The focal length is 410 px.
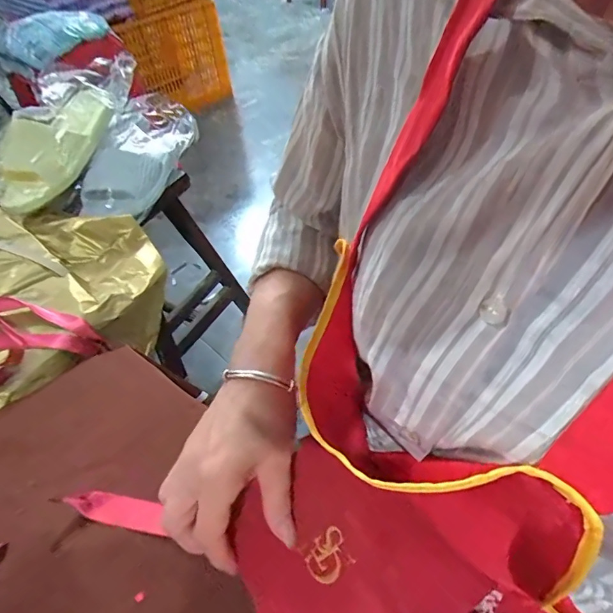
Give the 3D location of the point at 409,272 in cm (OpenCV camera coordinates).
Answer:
(4.6, -1.5, 18.6)

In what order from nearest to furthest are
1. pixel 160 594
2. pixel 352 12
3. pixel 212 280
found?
pixel 352 12
pixel 160 594
pixel 212 280

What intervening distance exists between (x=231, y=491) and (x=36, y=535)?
17.1 cm

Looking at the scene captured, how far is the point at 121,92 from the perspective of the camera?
0.76 meters

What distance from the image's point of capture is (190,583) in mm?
273

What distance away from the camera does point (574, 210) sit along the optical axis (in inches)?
5.37

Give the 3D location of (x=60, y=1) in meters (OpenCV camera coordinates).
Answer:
(-0.883, -1.094, 1.484)

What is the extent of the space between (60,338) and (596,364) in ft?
1.57

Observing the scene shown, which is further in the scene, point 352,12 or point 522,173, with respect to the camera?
point 352,12

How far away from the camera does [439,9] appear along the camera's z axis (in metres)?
0.17

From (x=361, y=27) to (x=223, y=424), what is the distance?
9.26 inches

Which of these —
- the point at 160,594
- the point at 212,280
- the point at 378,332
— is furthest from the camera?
the point at 212,280

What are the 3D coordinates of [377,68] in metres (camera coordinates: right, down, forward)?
(0.037, -0.126, 0.219)

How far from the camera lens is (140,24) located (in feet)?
5.80

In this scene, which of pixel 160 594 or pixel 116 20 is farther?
pixel 116 20

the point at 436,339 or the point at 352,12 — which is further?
the point at 352,12

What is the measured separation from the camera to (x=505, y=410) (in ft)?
0.53

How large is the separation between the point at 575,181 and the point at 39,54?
164.2 centimetres

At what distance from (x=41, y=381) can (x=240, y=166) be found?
1.93 m

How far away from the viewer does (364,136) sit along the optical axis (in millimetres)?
241

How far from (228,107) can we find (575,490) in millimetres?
2439

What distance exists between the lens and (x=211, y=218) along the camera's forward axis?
5.109 feet

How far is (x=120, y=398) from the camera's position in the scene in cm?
37.4
